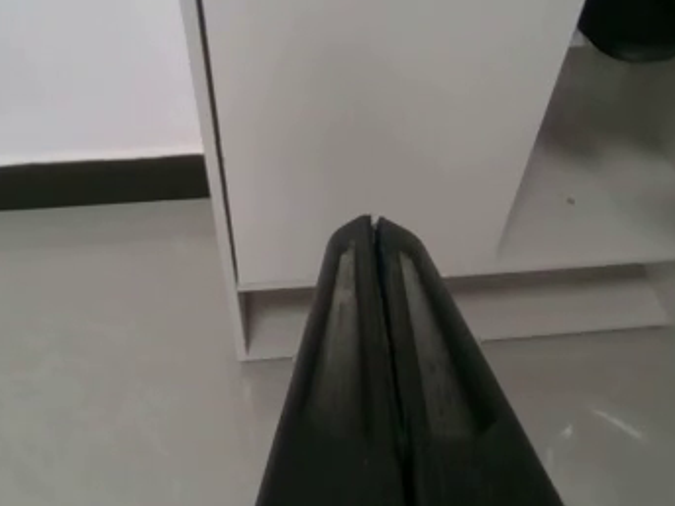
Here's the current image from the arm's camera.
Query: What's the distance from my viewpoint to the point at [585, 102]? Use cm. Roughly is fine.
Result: Depth: 67 centimeters.
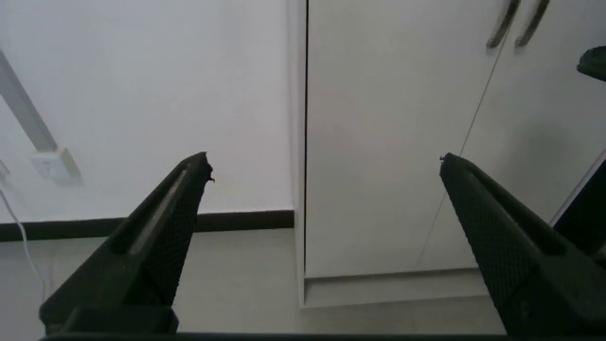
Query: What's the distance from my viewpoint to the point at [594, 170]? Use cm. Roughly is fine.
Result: Depth: 48 centimeters.
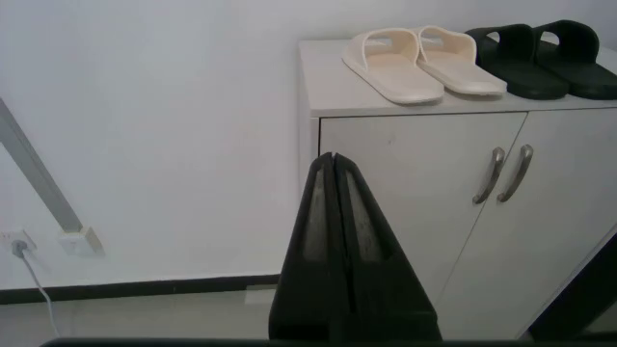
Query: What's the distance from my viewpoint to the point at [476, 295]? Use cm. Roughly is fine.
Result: Depth: 57 centimeters.
